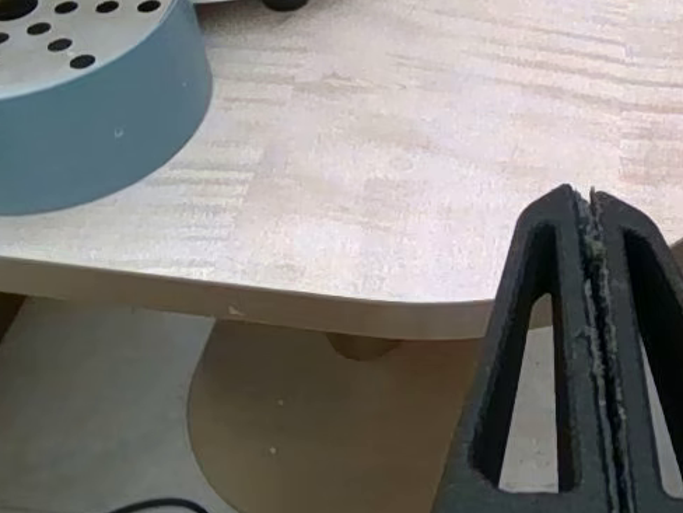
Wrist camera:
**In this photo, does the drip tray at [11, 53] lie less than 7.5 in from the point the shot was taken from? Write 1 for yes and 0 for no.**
0

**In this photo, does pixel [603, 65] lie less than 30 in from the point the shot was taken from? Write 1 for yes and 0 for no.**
1

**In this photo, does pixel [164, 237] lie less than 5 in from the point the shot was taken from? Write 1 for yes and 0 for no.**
0

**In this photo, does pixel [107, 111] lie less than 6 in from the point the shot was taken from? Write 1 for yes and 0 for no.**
0

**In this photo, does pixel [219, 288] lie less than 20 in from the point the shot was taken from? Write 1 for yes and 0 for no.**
1

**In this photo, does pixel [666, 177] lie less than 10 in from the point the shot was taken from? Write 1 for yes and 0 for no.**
0

